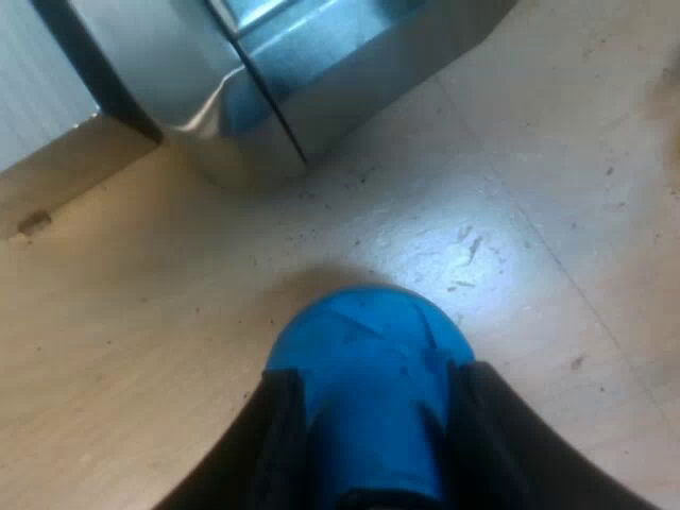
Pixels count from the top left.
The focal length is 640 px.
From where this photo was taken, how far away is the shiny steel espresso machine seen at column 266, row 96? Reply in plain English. The estimated depth of the shiny steel espresso machine seen at column 266, row 96 from the camera is 5.0 in.
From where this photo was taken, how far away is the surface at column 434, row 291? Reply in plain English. The estimated depth of the surface at column 434, row 291 from the camera is 7.3 in.
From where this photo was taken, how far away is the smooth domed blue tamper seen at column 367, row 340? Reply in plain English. The estimated depth of the smooth domed blue tamper seen at column 367, row 340 from the camera is 5.0 in.
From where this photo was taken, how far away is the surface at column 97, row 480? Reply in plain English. The estimated depth of the surface at column 97, row 480 from the camera is 7.1 in.
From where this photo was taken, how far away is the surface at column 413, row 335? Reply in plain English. The estimated depth of the surface at column 413, row 335 from the camera is 5.2 in.
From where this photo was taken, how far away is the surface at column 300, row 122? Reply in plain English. The estimated depth of the surface at column 300, row 122 from the camera is 5.5 in.
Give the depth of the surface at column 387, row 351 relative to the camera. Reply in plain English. The camera sees the surface at column 387, row 351 at a depth of 4.8 in.
